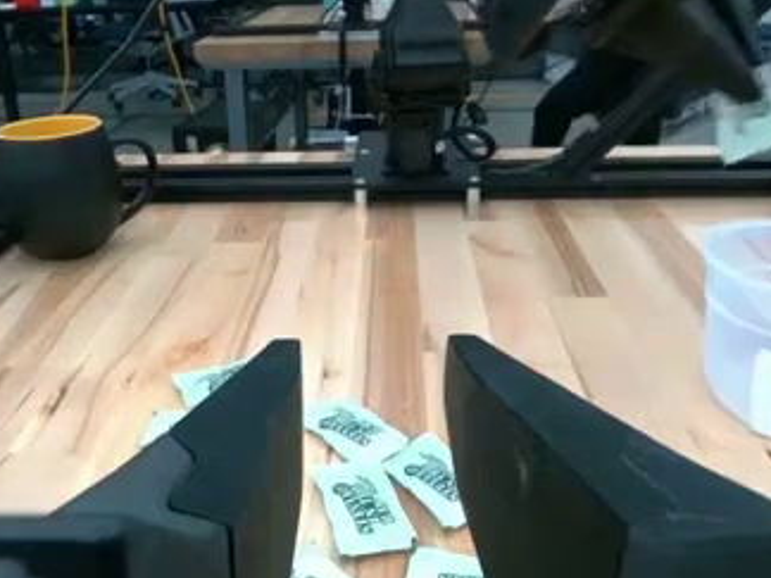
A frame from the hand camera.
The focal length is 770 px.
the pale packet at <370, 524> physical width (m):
0.03
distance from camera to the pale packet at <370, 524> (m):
0.34
